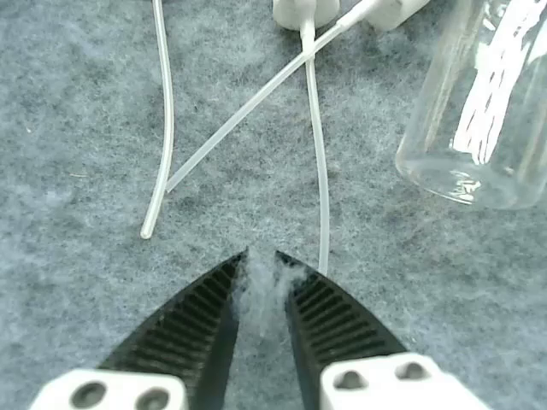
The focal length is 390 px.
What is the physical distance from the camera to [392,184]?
14.0 centimetres

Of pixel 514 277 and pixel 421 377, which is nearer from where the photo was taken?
pixel 421 377

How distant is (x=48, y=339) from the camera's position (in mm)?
138

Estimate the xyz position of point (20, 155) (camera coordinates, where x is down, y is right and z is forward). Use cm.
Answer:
(-1.8, -9.6, 14.6)

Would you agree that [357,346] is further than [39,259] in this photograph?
No

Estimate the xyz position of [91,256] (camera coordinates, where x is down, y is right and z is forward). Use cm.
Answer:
(1.9, -6.6, 14.0)

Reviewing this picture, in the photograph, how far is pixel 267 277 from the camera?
0.136m

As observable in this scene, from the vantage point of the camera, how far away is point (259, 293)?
0.435 ft

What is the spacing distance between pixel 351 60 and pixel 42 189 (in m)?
0.125

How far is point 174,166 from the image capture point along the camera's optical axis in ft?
0.470

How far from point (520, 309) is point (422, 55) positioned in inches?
3.83

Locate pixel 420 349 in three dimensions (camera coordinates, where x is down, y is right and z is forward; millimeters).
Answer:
(51, 51, 134)

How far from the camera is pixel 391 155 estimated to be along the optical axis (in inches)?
5.56

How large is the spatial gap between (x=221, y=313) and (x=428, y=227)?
0.081 m

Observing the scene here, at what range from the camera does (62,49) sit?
15.1 centimetres

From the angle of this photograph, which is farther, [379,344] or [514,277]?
[514,277]

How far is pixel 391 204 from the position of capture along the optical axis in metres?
0.139

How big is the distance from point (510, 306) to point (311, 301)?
0.257ft

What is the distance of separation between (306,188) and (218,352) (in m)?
0.068

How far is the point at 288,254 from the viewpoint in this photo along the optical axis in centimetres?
13.8

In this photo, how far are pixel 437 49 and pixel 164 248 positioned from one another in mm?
124
